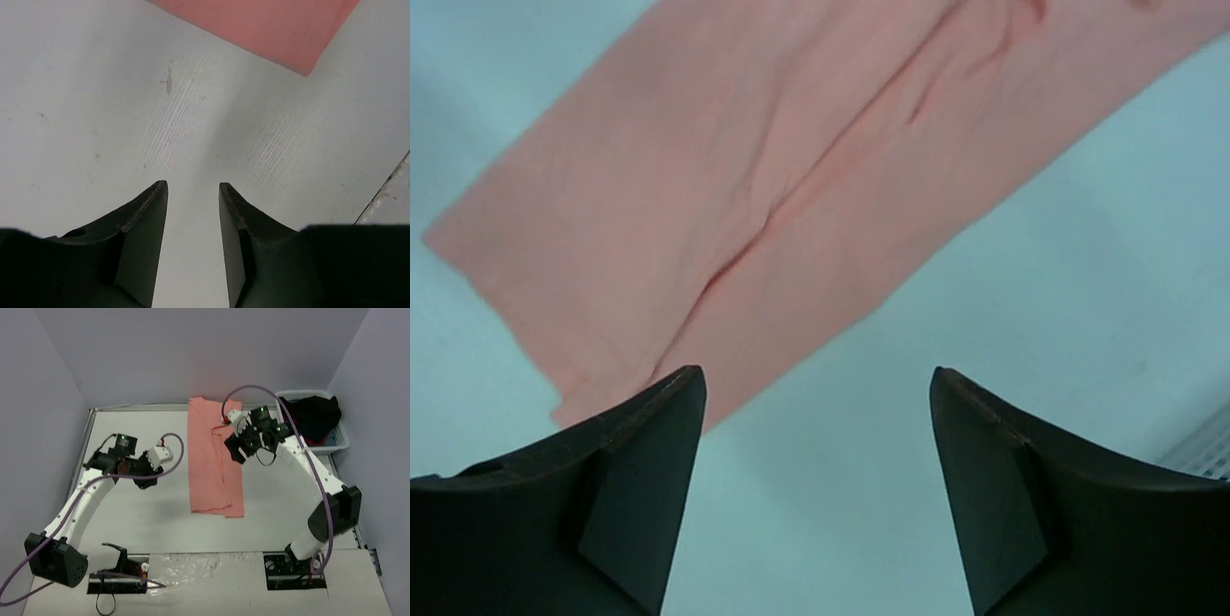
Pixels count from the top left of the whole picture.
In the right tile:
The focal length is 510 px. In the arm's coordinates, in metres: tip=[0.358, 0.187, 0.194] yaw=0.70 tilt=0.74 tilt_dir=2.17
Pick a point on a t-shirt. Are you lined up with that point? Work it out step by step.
T-shirt: at (781, 167)
Where the gripper would land if it went straight down: (796, 303)
Error right in the image ≈ -0.007 m
Error up in the image ≈ 0.087 m
Image right, in the arm's axes = (cos(yaw), sin(yaw)) = (cos(0.70), sin(0.70)) = (0.765, 0.644)
Image up, in the arm's axes = (-sin(yaw), cos(yaw)) = (-0.644, 0.765)
Move = error right × image right + error up × image up = -0.007 × (0.765, 0.644) + 0.087 × (-0.644, 0.765) = (-0.061, 0.062) m
Target = tip + move = (0.358, 0.187) + (-0.061, 0.062) = (0.297, 0.249) m
Length of the move = √((-0.061)² + 0.062²) = 0.087 m
Lined up (within 0.02 m)? 0.087 ≥ 0.02, so no
